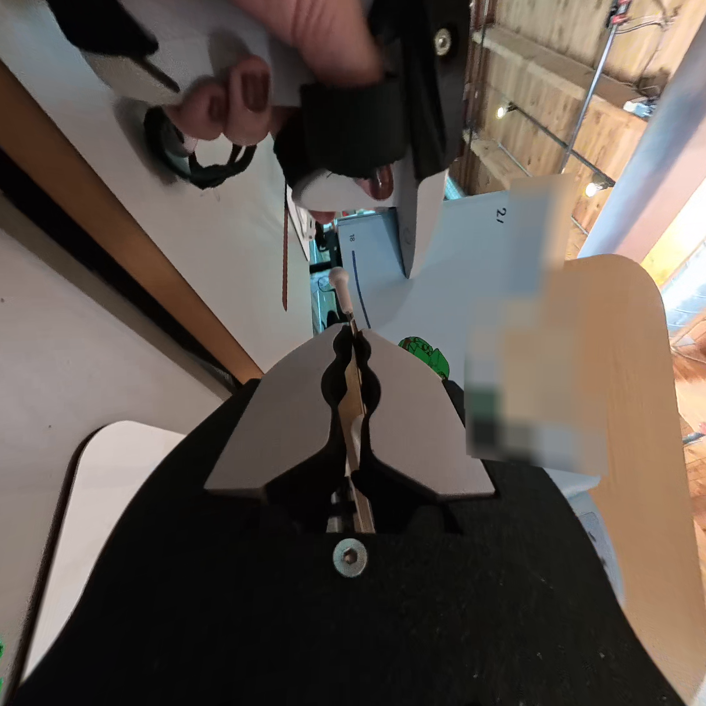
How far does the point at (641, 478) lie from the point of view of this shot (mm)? Maybe 200 millimeters.
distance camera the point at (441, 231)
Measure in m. It's 0.165 meters away.
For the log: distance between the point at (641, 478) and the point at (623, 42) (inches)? They're about 162.9 inches apart.
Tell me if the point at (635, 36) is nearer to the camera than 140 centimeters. no
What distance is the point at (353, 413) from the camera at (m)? About 0.158 meters.
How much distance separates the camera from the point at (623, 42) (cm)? Close to 251.3 centimeters.
